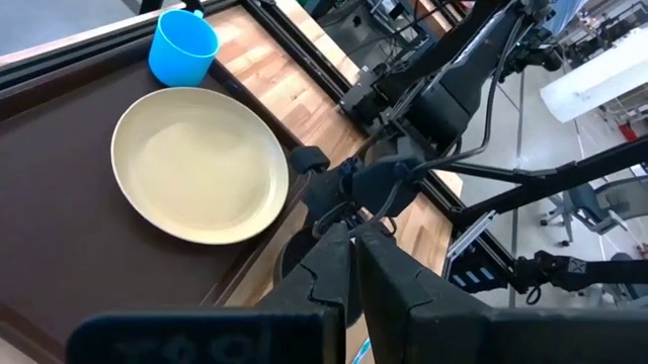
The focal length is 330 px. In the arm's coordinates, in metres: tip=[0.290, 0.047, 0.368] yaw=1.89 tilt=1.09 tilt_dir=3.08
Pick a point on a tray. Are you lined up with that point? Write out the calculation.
Tray: at (91, 262)
Spot straight below the gripper: (144, 360)
Offset right in the image ≈ -0.084 m
Offset up in the image ≈ 0.094 m
Image right, in the arm's axes = (cos(yaw), sin(yaw)) = (cos(1.89), sin(1.89)) = (-0.314, 0.949)
Image up, in the arm's axes = (-sin(yaw), cos(yaw)) = (-0.949, -0.314)
Move = offset right × image right + offset up × image up = -0.084 × (-0.314, 0.949) + 0.094 × (-0.949, -0.314) = (-0.063, -0.109) m
Goal = tip + move = (0.290, 0.047) + (-0.063, -0.109) = (0.227, -0.062) m
Distance to move = √((-0.063)² + (-0.109)²) = 0.126 m
Lined up (within 0.02 m)? 0.126 ≥ 0.02, so no
